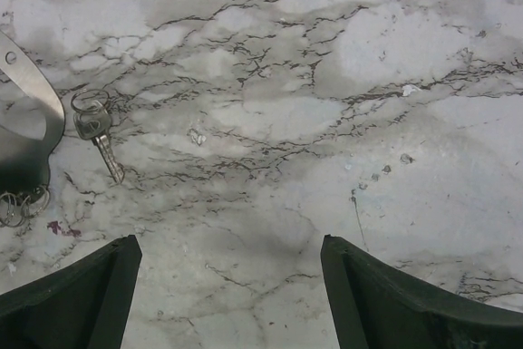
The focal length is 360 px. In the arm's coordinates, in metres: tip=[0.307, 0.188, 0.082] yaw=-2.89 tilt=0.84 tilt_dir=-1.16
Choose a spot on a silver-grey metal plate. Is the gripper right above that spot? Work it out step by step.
Silver-grey metal plate: at (14, 157)
Spot straight below the gripper: (252, 228)
Offset right in the picture ≈ -0.160 m
Offset up in the picture ≈ 0.046 m
Picture right, in the arm's axes = (cos(yaw), sin(yaw)) = (cos(-2.89), sin(-2.89)) = (-0.969, -0.249)
Picture up, in the arm's axes = (-sin(yaw), cos(yaw)) = (0.249, -0.969)
Move = offset right · picture right + offset up · picture up = -0.160 · (-0.969, -0.249) + 0.046 · (0.249, -0.969) = (0.166, -0.005) m
Goal = tip + move = (0.307, 0.188) + (0.166, -0.005) = (0.473, 0.183) m
Distance to move = √(0.166² + (-0.005)²) = 0.166 m
Lined up (within 0.02 m)? 0.166 ≥ 0.02, so no
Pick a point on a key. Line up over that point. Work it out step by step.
Key: at (92, 127)
Spot straight below the gripper: (252, 228)
Offset right in the picture ≈ -0.100 m
Offset up in the picture ≈ 0.064 m
Picture right, in the arm's axes = (cos(yaw), sin(yaw)) = (cos(-2.89), sin(-2.89)) = (-0.969, -0.249)
Picture up, in the arm's axes = (-sin(yaw), cos(yaw)) = (0.249, -0.969)
Move = offset right · picture right + offset up · picture up = -0.100 · (-0.969, -0.249) + 0.064 · (0.249, -0.969) = (0.113, -0.037) m
Goal = tip + move = (0.307, 0.188) + (0.113, -0.037) = (0.420, 0.151) m
Distance to move = √(0.113² + (-0.037)²) = 0.119 m
Lined up before the move (within 0.02 m)? 0.119 ≥ 0.02, so no
